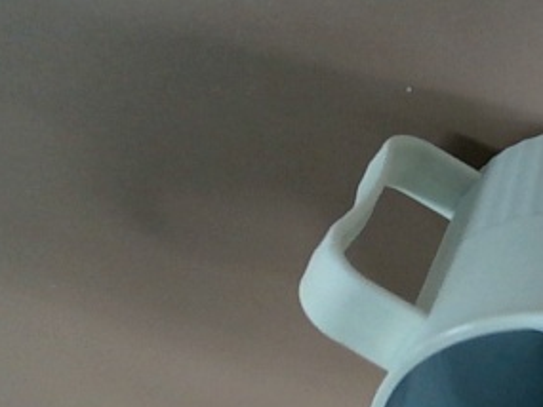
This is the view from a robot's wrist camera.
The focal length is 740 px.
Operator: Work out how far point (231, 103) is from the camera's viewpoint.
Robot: roughly 23.9 centimeters
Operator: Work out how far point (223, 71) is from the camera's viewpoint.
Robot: roughly 23.4 centimeters
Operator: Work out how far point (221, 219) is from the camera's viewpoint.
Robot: roughly 26.3 centimeters
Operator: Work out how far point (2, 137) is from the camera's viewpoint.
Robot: roughly 28.2 centimeters
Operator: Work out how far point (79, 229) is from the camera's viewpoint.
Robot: roughly 29.0 centimeters
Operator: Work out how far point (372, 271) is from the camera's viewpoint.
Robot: roughly 24.9 centimeters
